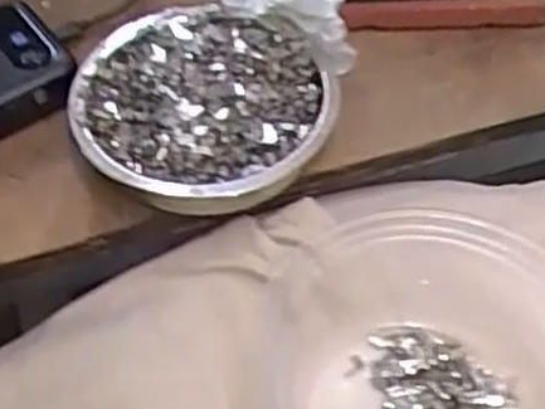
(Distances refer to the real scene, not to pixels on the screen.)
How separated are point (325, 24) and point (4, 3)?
7.73 inches

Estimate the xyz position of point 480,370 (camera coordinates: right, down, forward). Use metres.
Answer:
(0.088, 0.071, 0.359)

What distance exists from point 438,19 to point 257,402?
22.5cm

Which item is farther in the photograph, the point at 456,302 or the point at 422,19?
the point at 422,19

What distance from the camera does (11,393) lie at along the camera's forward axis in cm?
36.9

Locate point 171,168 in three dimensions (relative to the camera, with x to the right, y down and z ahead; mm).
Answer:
(-46, -16, 377)

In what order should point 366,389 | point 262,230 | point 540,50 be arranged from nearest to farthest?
point 366,389 < point 262,230 < point 540,50

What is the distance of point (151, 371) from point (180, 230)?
0.067m

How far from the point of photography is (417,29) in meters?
0.451

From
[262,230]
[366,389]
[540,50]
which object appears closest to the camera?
[366,389]

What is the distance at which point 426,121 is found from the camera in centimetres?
40.1

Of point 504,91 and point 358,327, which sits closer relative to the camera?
point 358,327

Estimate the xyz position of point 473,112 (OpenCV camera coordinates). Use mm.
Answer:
(97, -44, 411)

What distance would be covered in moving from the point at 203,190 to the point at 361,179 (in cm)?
9.2

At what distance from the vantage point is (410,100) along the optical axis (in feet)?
1.322

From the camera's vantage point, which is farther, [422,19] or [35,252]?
[422,19]

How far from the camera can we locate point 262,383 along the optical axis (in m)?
0.354

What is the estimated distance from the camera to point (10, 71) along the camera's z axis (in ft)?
1.371

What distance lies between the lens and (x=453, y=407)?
1.143 ft

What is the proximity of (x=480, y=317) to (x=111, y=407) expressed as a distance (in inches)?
6.52

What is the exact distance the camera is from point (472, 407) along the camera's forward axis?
34.8 cm

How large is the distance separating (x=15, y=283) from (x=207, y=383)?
104mm

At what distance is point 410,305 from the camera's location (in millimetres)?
367
